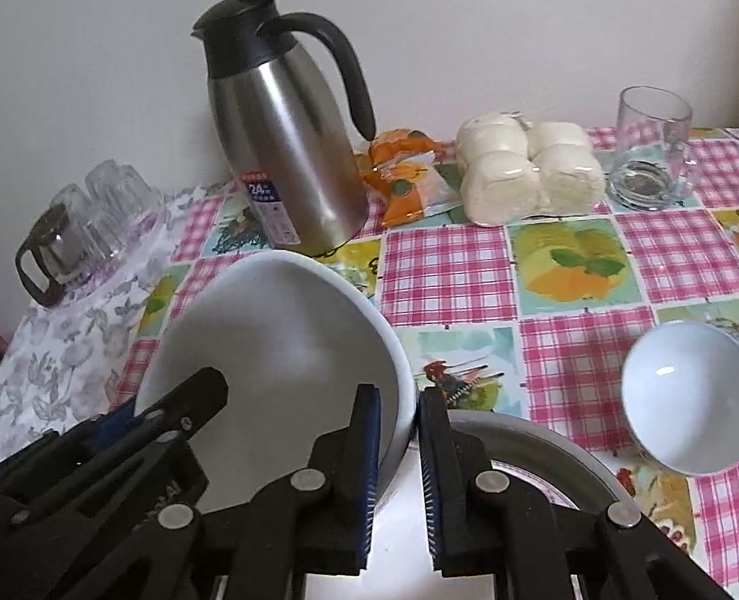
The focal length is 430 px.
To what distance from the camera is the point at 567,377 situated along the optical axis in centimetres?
30.9

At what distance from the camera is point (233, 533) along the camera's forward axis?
67 millimetres

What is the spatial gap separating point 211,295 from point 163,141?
0.572 m

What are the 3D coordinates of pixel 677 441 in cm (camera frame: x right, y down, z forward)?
(21.7, 10.4, 23.8)

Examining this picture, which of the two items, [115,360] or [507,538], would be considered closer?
[507,538]

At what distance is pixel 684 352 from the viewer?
0.832ft

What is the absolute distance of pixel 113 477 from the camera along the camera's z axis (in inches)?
3.76

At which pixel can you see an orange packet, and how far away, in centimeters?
(405, 182), 44.0 centimeters

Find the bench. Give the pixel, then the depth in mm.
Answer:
(567, 351), 323 mm

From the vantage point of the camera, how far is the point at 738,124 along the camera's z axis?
454 mm

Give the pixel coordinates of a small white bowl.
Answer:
[692, 396]

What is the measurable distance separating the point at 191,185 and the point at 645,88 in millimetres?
664

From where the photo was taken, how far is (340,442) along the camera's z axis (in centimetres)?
9.7

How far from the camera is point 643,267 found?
34.5cm

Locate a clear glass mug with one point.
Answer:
(653, 148)

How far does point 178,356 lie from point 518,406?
245 mm

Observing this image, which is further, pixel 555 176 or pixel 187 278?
pixel 187 278

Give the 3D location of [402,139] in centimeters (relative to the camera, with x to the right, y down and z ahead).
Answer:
(3.9, -19.4, 49.6)

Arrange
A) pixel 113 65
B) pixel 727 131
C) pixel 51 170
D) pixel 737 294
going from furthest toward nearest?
pixel 51 170 → pixel 113 65 → pixel 727 131 → pixel 737 294

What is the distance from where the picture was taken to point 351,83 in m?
0.331

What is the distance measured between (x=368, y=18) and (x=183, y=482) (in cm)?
53.2
